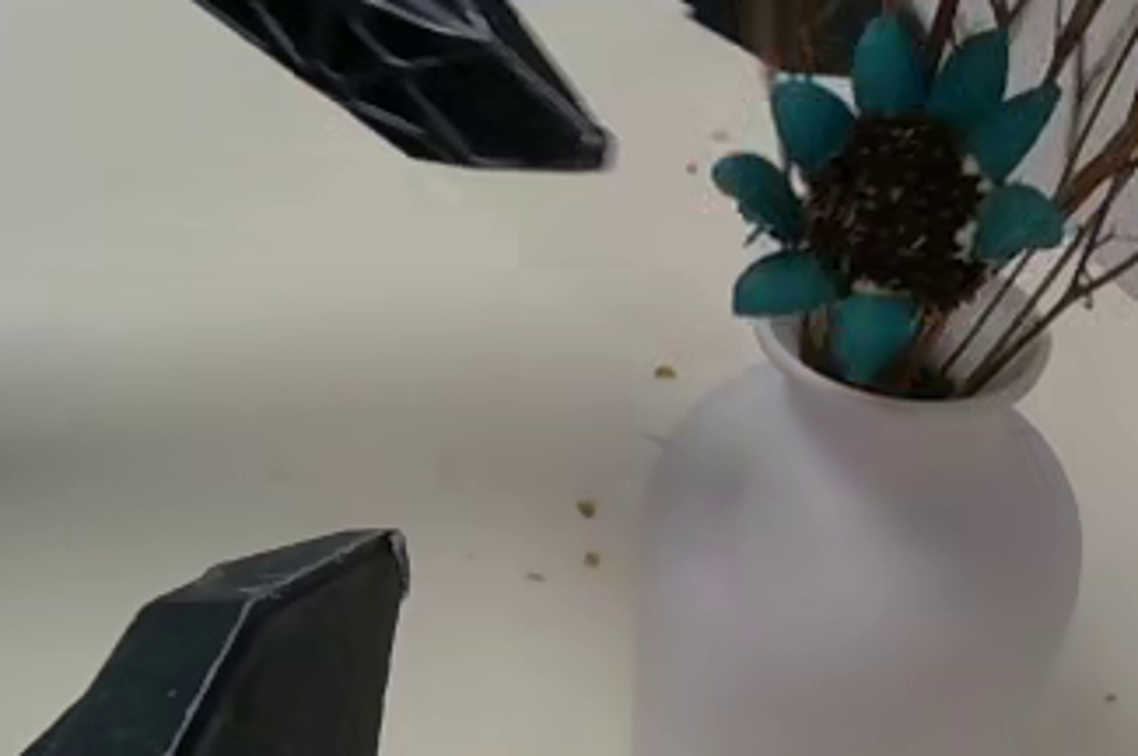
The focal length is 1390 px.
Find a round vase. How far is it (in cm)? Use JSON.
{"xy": [863, 558], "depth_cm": 21.5}
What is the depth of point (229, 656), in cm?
7.2
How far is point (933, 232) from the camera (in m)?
0.196
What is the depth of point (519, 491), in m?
0.381
